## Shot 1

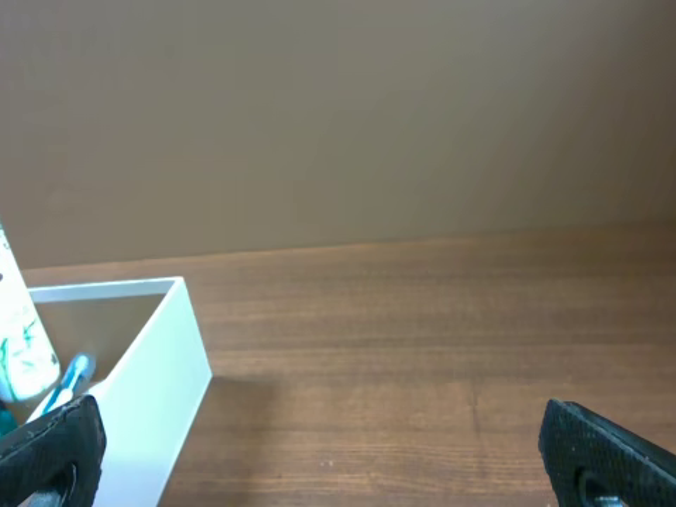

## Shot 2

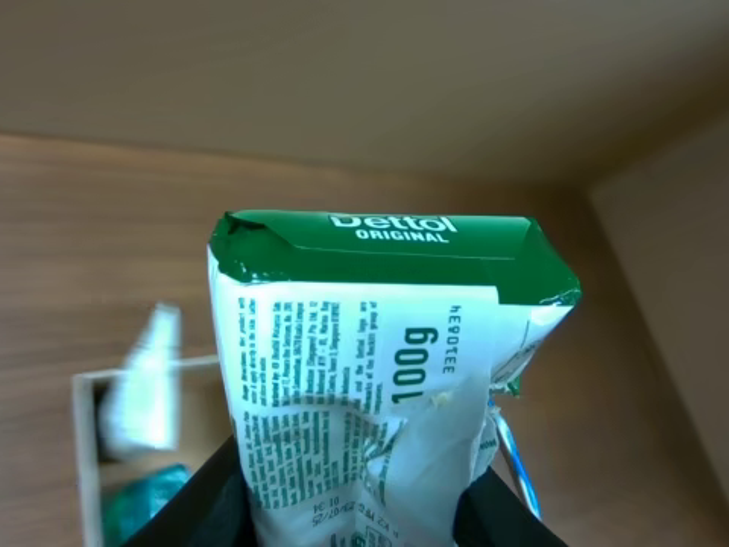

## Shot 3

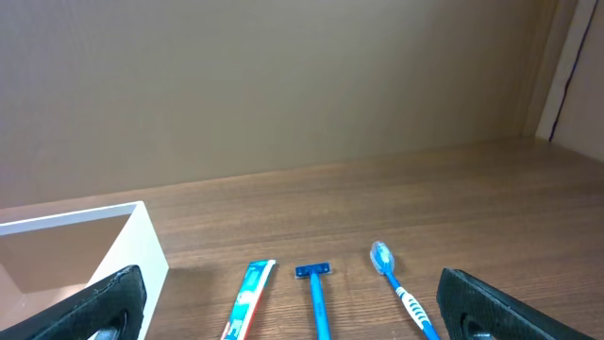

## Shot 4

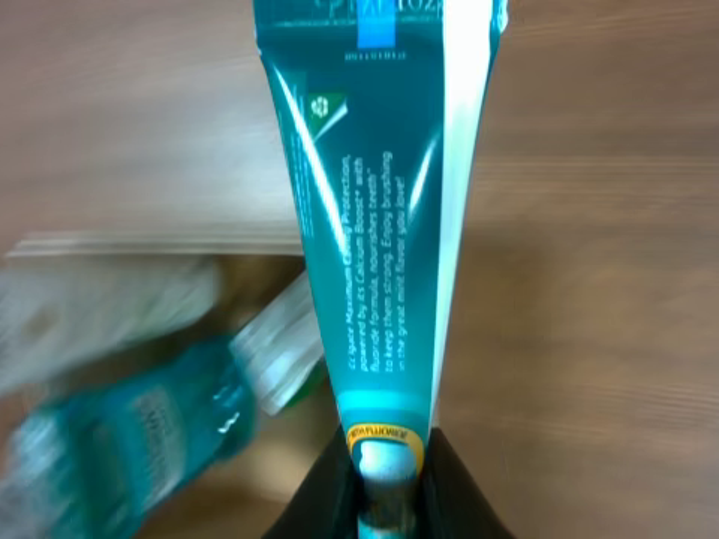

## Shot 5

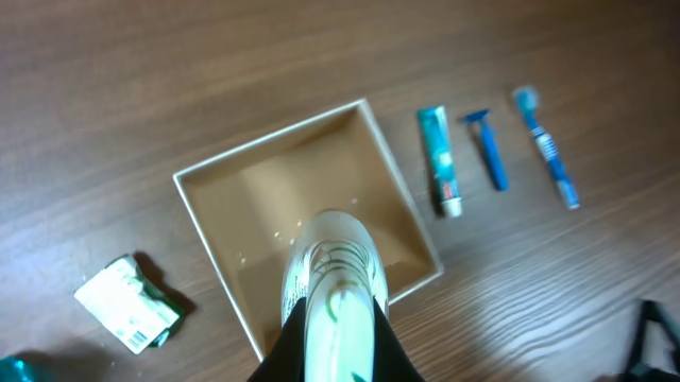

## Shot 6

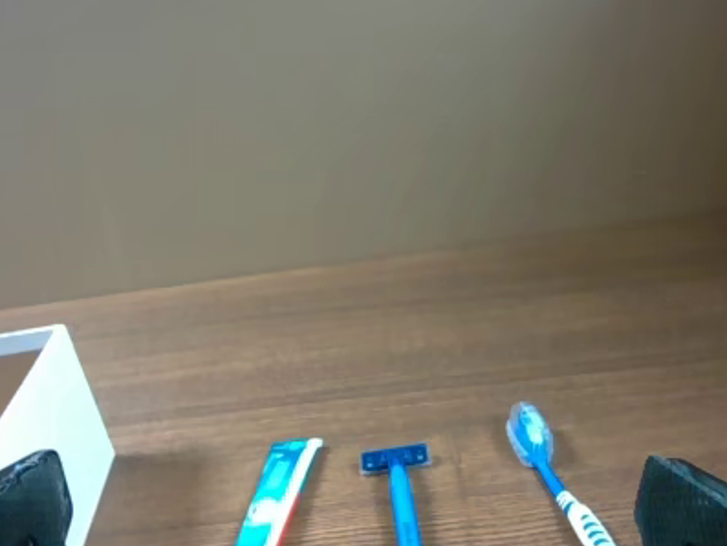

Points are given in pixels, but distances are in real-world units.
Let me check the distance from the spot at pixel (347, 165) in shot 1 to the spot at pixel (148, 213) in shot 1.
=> 28.3 cm
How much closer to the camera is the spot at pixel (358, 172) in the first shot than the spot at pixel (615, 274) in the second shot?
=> 30.0 cm
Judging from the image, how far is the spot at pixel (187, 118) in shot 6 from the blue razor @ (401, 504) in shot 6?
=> 39.9 cm
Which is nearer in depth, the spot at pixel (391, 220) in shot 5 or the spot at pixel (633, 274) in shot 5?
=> the spot at pixel (391, 220) in shot 5
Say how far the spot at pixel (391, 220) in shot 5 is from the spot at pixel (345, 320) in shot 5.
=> 32.6 cm
